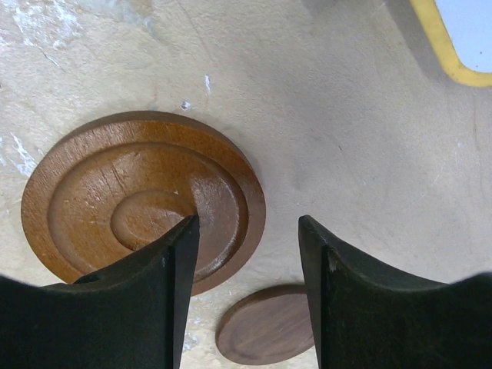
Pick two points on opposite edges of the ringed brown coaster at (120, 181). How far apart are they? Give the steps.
Physical size ≈ 10.5 cm
Opposite edges: (25, 189), (265, 211)
Size in pixels = √((265 − 25)² + (211 − 189)²) = 241 px
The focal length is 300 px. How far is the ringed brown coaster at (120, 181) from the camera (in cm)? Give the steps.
Depth = focal length × physical size / size in pixels = 300 × 10.5 / 241 = 13.1 cm
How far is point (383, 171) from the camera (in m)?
0.169
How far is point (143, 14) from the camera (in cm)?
10.5
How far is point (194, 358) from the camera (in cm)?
23.2
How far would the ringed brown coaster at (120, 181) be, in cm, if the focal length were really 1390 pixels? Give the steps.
Depth = focal length × physical size / size in pixels = 1390 × 10.5 / 241 = 60.6 cm
